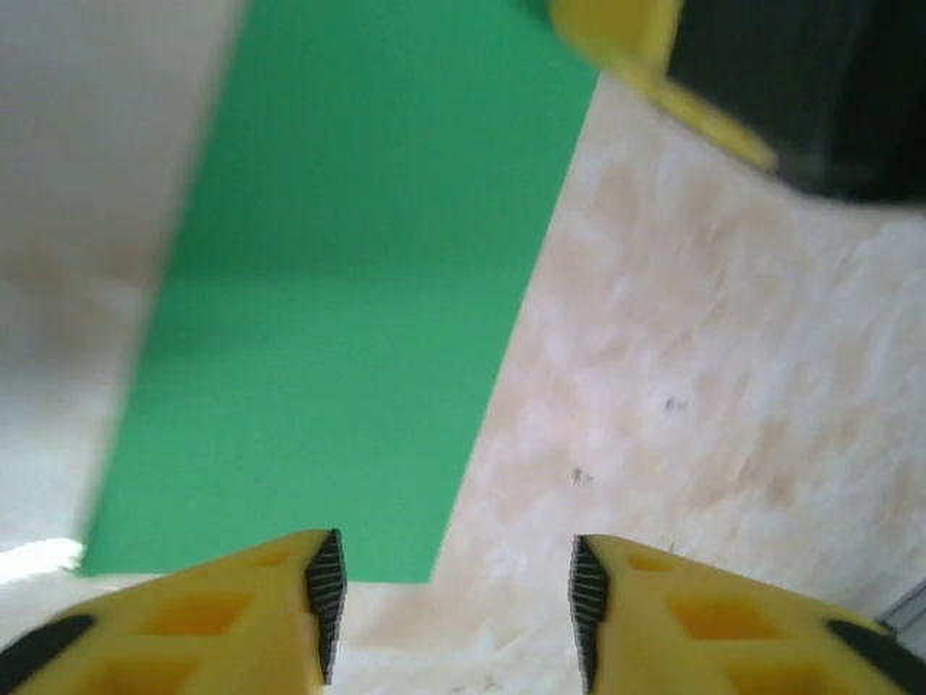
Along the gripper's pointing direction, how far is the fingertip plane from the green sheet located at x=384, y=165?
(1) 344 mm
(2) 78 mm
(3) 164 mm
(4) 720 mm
2

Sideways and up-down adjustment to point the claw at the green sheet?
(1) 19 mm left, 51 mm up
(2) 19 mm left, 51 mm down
1

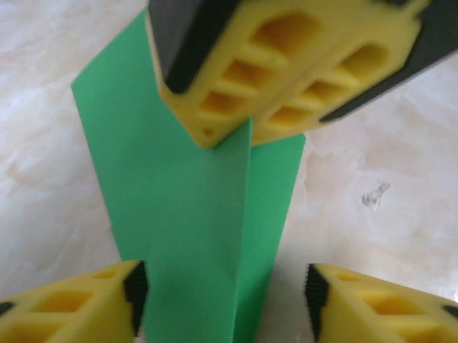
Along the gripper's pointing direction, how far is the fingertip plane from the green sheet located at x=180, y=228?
11 mm.

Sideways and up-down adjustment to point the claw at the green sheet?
16 mm left, 11 mm up.

